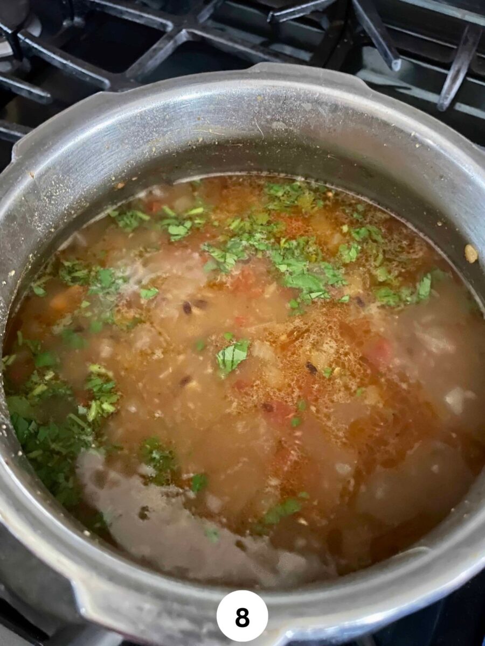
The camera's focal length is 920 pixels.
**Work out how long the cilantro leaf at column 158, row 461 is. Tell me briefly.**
I'd say 2.1 centimeters.

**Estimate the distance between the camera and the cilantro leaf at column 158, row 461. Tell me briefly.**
38.0 centimeters, roughly.

